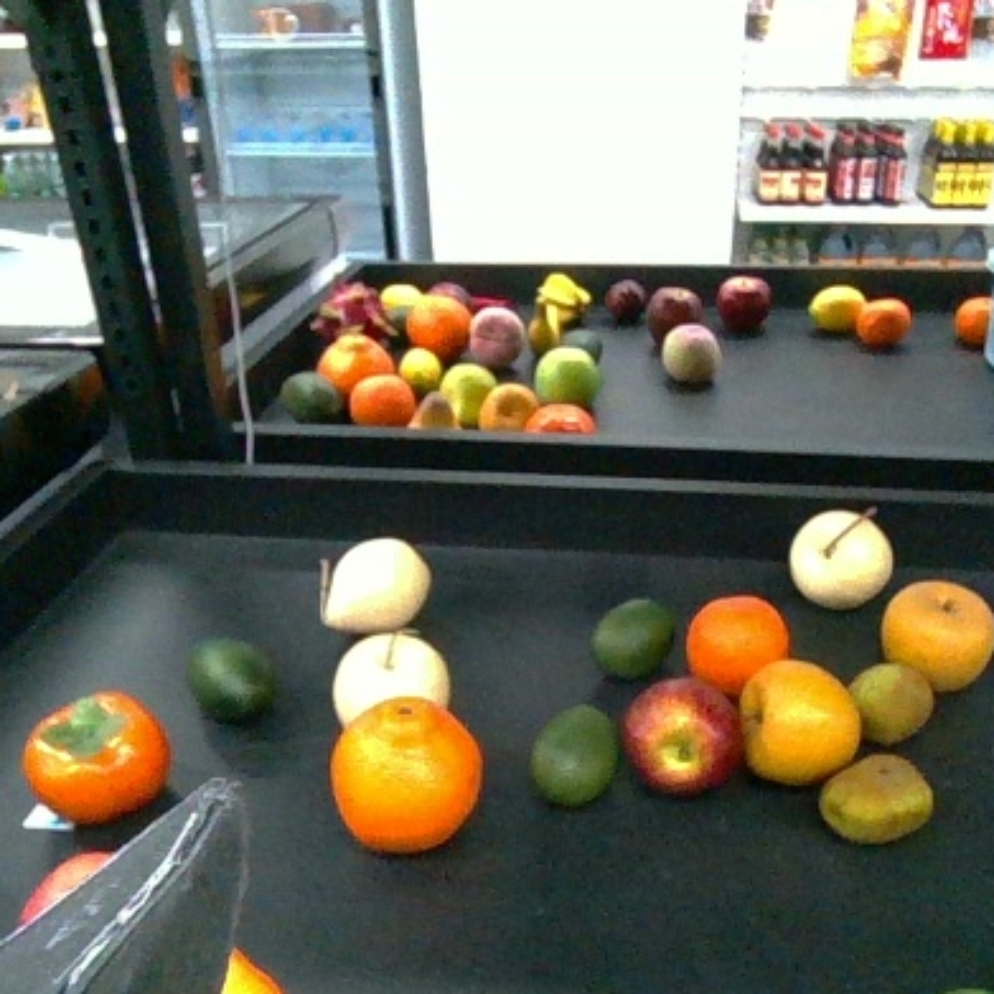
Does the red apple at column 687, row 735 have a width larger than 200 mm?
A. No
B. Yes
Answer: A.
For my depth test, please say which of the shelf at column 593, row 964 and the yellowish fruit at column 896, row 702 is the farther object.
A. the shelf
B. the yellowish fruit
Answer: B.
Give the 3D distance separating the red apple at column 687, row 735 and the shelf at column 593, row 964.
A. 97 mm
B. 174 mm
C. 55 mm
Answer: B.
